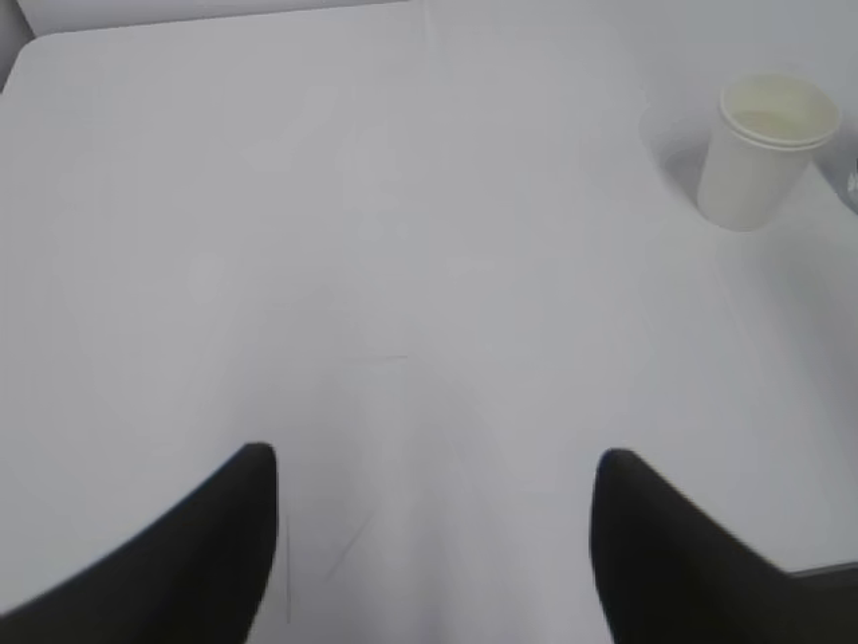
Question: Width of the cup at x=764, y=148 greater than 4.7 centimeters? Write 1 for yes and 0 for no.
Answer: 1

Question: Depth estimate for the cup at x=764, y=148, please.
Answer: 40.0 centimeters

